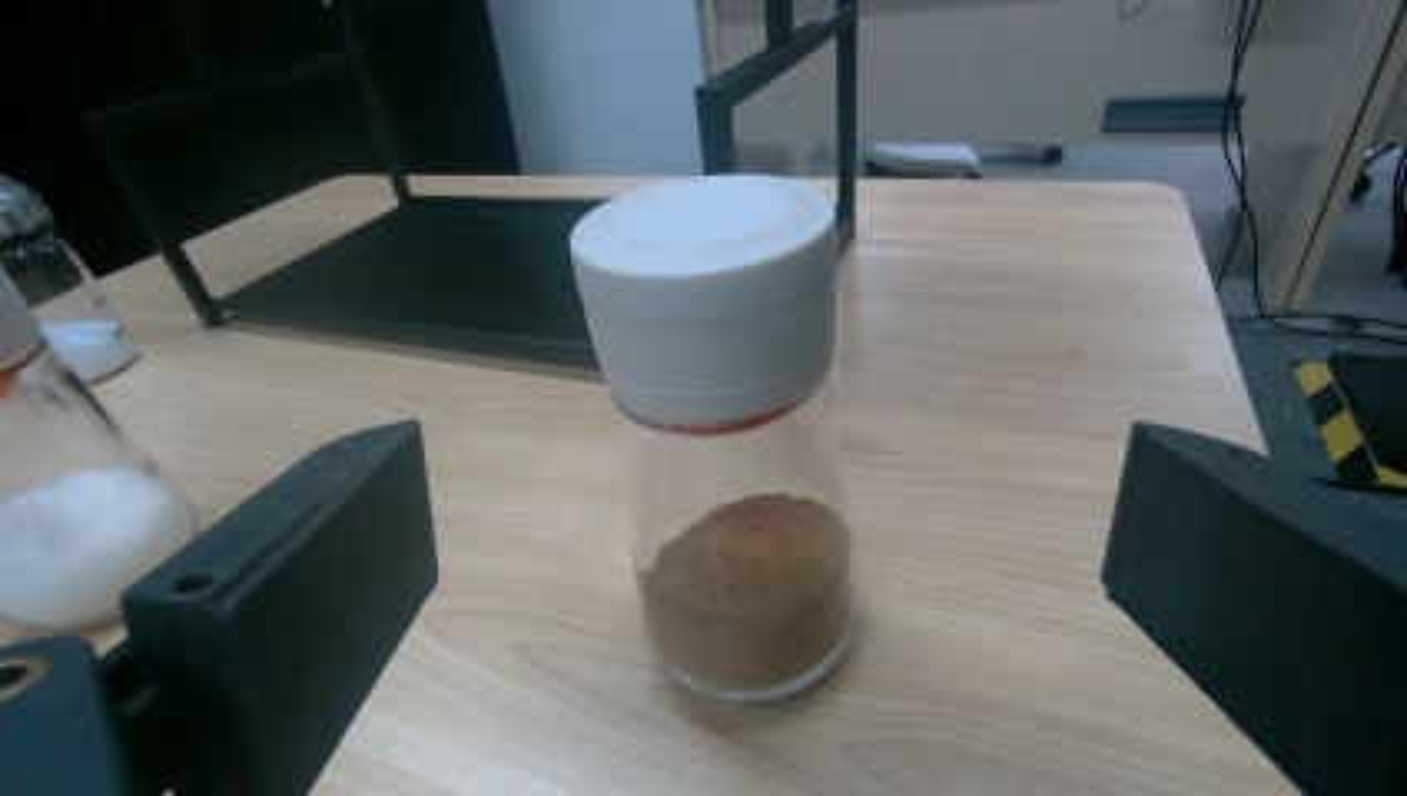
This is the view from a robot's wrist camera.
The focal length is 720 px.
Which way would a fan aimed from the little white powder at (101,522) at the spice jar at (701,253) push the air, left or right as seen by the camera? Answer: right
Panning a tight window horizontally from the little white powder at (101,522) toward the spice jar at (701,253): is that a pan to the left or right? Answer: right
Rebuilding this photo as paper cutout layers, should the spice jar at (701,253) be placed behind the little white powder at (101,522)? Answer: no
Relative to the little white powder at (101,522), does the spice jar at (701,253) belong to the background or the foreground of the shot? Answer: the foreground
Trimming the picture strip by strip from its top, does the little white powder at (101,522) survive longer than the spice jar at (701,253)? Answer: yes
